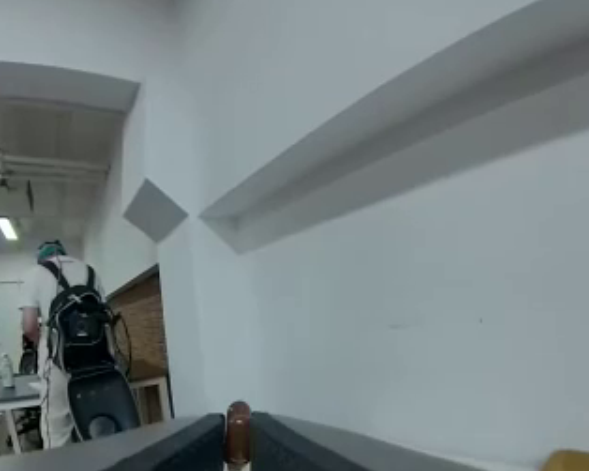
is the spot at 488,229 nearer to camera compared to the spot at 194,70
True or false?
true

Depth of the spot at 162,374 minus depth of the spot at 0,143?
-0.38 m

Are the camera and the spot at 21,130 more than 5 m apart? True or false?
false

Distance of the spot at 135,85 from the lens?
1.15 m

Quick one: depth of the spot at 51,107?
2.08 m

